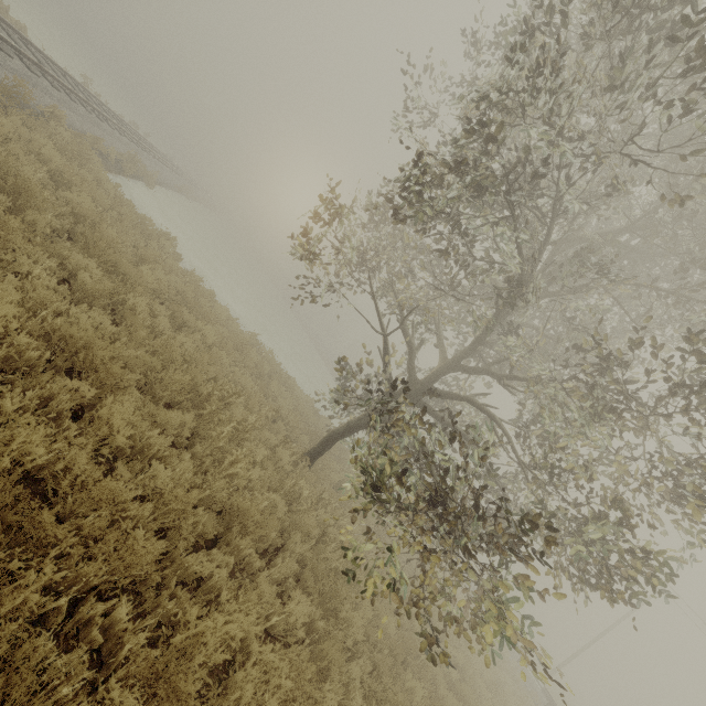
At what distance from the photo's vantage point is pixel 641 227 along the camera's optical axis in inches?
358

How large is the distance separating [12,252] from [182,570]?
208 inches

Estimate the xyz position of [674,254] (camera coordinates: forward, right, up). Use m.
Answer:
(8.80, 8.02, 2.46)

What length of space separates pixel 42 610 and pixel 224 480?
8.74ft

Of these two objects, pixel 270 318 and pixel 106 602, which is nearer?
pixel 106 602

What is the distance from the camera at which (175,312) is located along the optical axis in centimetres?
877

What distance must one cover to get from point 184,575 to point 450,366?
25.3ft

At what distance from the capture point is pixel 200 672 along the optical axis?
3.04 m

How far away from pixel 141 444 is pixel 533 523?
5350mm

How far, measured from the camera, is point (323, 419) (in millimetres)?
16844

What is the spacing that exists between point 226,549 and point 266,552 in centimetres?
144

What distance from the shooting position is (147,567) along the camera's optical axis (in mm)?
3520

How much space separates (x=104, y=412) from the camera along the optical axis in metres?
4.09

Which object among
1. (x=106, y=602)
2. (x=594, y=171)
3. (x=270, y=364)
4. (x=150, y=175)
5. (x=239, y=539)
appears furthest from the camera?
(x=150, y=175)

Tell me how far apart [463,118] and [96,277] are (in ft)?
24.1

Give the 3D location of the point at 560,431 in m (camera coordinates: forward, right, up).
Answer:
(6.26, 3.69, -1.40)

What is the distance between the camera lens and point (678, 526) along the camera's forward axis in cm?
579

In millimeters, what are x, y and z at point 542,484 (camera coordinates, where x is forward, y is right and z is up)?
(7738, 4147, -2890)

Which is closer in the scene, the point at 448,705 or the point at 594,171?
the point at 594,171

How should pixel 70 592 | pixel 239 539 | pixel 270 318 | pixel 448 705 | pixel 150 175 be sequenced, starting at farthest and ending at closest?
pixel 270 318 → pixel 150 175 → pixel 448 705 → pixel 239 539 → pixel 70 592

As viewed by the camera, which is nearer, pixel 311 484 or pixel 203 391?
pixel 203 391
